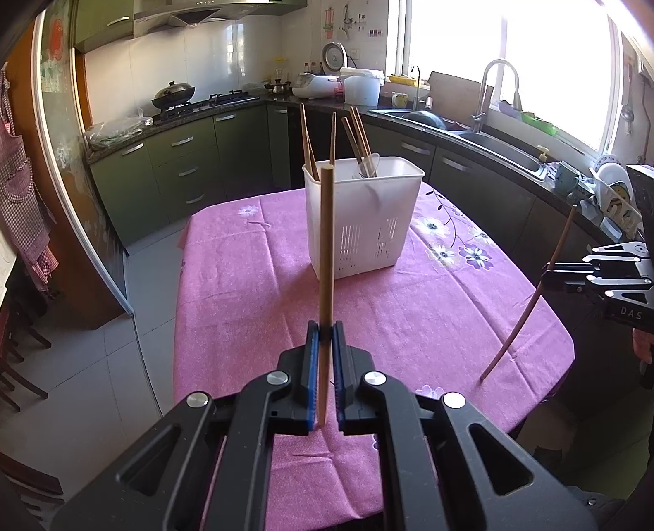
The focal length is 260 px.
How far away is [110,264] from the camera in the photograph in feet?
3.442

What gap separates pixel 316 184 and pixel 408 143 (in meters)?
0.809

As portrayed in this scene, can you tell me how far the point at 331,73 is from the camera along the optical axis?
4.486 ft

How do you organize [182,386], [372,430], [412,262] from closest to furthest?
[372,430], [182,386], [412,262]

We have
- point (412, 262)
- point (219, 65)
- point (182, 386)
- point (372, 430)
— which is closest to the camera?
point (372, 430)

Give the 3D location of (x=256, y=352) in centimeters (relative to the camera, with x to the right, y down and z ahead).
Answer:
(-8.4, 10.4, 28.2)

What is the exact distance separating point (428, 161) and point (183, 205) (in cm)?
157.4

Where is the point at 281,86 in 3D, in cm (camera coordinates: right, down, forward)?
(-35.3, -142.1, 162.9)

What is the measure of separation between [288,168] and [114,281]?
1.342m

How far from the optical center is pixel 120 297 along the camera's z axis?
3.254 feet

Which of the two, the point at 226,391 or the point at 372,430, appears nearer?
the point at 372,430

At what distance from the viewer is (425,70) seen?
3.880 ft

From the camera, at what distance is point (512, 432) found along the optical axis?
0.641ft

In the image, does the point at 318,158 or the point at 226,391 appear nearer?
the point at 226,391

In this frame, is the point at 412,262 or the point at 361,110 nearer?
the point at 412,262

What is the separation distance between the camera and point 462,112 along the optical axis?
102.1 centimetres

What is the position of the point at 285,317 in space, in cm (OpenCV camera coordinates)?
(-5.4, 6.7, 32.1)

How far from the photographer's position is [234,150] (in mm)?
1580

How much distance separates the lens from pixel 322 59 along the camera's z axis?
1.332 m

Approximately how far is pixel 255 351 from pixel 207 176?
65.08 inches

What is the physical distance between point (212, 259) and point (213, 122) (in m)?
1.428

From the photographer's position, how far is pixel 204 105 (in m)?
1.408

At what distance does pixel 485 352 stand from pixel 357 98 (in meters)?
1.347
